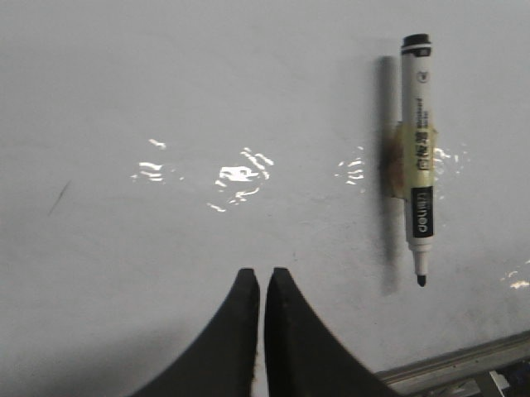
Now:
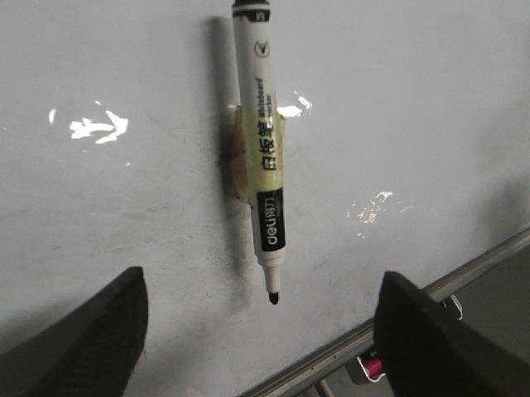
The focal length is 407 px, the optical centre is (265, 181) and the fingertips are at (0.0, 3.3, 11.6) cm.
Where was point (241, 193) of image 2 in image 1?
[397, 191]
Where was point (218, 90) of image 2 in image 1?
[383, 111]
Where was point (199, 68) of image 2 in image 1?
[370, 94]
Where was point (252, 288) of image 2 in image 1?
[401, 276]
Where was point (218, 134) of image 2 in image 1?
[380, 145]
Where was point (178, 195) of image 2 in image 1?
[348, 189]
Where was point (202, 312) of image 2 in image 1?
[360, 287]
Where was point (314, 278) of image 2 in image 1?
[458, 280]
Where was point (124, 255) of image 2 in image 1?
[309, 229]
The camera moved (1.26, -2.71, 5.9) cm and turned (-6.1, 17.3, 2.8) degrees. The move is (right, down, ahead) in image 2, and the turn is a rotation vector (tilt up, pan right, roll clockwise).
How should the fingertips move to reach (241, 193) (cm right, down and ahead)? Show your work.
Same point in image 1: (397, 191)
Lens distortion: small
With the camera's turn undone = (397, 191) rotated by (6.1, -17.3, -2.8) degrees = (269, 145)
Shift in y = 145 - 193 = -48 px
Pixels from centre = 145 - 181 = -36 px
Depth = (focal length × move down - pixels from centre × move ahead) / shift = (407 × (-2.71) - (-36) × 5.9) / (-48) = (-1102.97 - (-212.4)) / (-48) = -890.57 / (-48) = 18.6 cm
Right of the camera = (x - centre x) × depth / focal length = (241 - 265) × 18.6 / 407 = -1.1 cm
Down from the camera = (y - centre y) × depth / focal length = (193 - 181) × 18.6 / 407 = 0.5 cm
Offset = (right, down, depth) - fingertips = (-1.1, 0.5, 18.6) - (0.0, 3.3, 11.6) = (-1.1, -2.8, 7.0) cm
Between the fingers? no
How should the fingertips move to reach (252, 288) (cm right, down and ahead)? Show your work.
Same point in image 1: (401, 276)
Lens distortion: small
With the camera's turn undone = (401, 276) rotated by (6.1, -17.3, -2.8) degrees = (275, 224)
Shift in y = 224 - 288 = -64 px
Pixels from centre = 224 - 181 = 43 px
Depth = (focal length × move down - pixels from centre × move ahead) / shift = (407 × (-2.71) - 43 × 5.9) / (-64) = (-1102.97 - 253.7) / (-64) = -1356.67 / (-64) = 21.2 cm
Right of the camera = (x - centre x) × depth / focal length = (252 - 265) × 21.2 / 407 = -0.7 cm
Down from the camera = (y - centre y) × depth / focal length = (288 - 181) × 21.2 / 407 = 5.6 cm
Offset = (right, down, depth) - fingertips = (-0.7, 5.6, 21.2) - (0.0, 3.3, 11.6) = (-0.7, 2.3, 9.6) cm
Between the fingers? no
